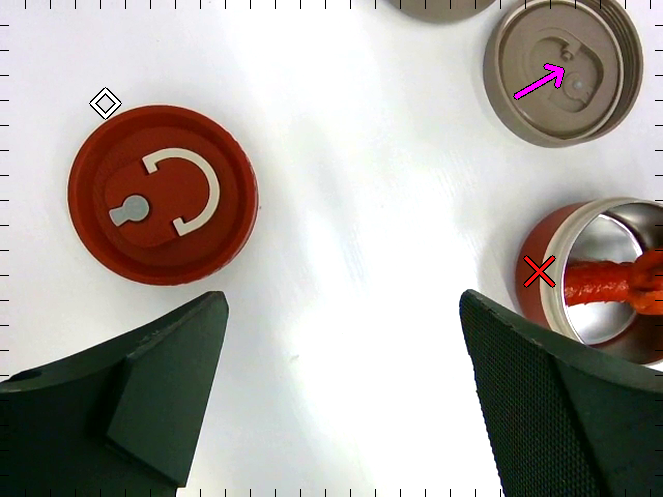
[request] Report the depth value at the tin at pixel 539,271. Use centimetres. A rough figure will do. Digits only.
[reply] 27
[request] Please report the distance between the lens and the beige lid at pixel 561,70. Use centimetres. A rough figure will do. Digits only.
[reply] 30
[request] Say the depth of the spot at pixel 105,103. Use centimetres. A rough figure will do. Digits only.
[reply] 26
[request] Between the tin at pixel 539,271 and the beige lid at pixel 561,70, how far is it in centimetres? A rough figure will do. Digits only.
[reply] 16
